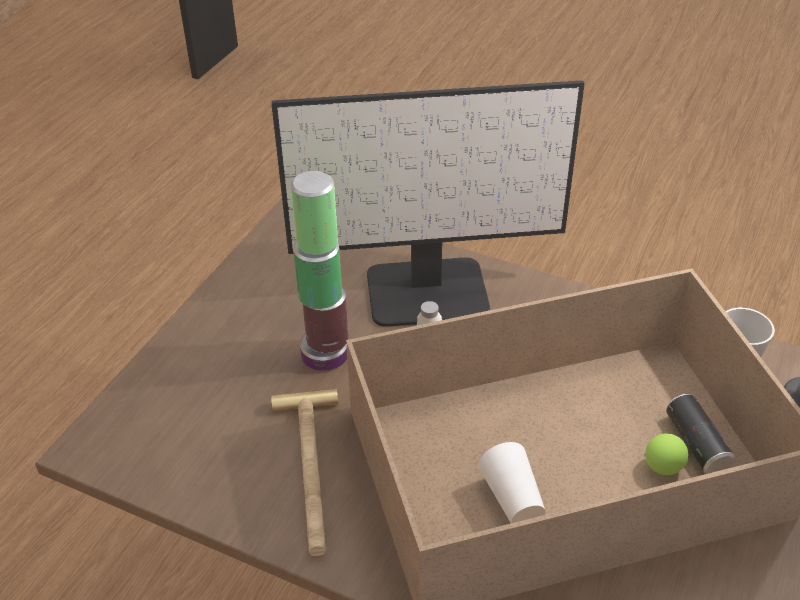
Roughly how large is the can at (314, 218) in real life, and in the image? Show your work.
Real span ≈ 13.1 cm
Edges: (311, 171), (317, 254)
Span in the image = √((317 − 311)² + (254 − 171)²) = 83 px
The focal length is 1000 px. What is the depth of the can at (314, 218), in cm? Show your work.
Distance from the camera = focal length × real span ÷ span in the image = 1000 × 13.1 ÷ 83 = 157.8 cm
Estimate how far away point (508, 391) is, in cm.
170.7
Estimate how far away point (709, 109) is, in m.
3.79
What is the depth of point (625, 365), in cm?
174.9
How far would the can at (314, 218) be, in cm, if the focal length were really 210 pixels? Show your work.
Distance from the camera = focal length × real span ÷ span in the image = 210 × 13.1 ÷ 83 = 33.1 cm
